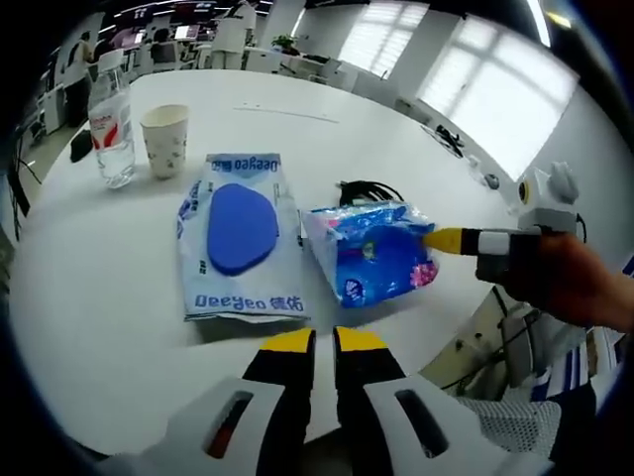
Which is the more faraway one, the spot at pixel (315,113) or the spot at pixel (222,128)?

the spot at pixel (315,113)

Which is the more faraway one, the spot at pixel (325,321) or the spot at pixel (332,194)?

the spot at pixel (332,194)

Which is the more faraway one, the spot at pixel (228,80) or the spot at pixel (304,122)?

the spot at pixel (228,80)

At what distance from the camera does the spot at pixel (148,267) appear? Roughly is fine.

6 inches

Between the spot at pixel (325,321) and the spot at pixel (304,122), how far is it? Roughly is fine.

18 inches

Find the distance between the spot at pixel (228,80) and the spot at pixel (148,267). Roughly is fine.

29 inches

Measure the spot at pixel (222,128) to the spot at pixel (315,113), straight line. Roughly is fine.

12 inches

